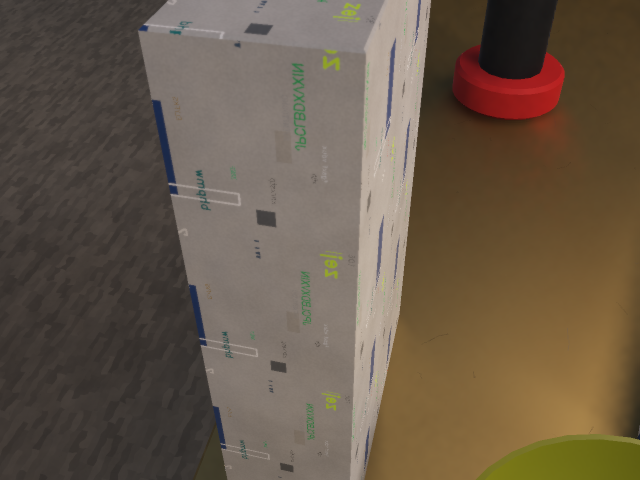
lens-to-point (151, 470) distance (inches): 55.6
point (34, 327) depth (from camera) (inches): 67.4
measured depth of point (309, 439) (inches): 11.2
